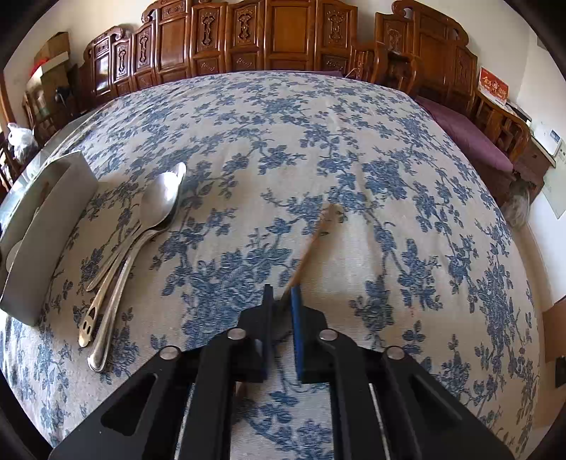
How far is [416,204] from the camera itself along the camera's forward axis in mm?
179

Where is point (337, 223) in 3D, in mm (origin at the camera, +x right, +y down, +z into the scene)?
(43, -12, 164)

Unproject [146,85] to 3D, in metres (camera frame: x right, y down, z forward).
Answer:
(-0.894, -1.015, 0.965)

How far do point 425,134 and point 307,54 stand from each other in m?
0.97

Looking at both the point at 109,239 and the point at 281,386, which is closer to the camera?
the point at 281,386

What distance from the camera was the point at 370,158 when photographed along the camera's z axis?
0.22 meters

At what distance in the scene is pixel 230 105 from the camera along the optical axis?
30.7 centimetres

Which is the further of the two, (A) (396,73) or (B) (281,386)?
(A) (396,73)

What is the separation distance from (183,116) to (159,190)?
0.705ft

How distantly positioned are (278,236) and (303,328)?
82mm

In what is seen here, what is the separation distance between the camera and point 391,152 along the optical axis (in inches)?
9.04

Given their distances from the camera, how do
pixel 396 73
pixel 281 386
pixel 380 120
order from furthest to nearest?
pixel 396 73 > pixel 380 120 > pixel 281 386

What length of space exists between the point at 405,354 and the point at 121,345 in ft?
0.53

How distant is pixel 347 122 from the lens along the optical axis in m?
0.27

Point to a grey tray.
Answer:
(42, 241)

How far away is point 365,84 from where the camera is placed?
1.429 ft

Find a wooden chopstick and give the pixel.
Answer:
(311, 244)

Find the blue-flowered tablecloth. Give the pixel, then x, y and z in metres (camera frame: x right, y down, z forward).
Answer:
[388, 159], at (0.125, -0.093, 0.221)

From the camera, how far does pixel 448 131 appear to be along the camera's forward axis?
527mm

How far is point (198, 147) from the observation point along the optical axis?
0.753 feet
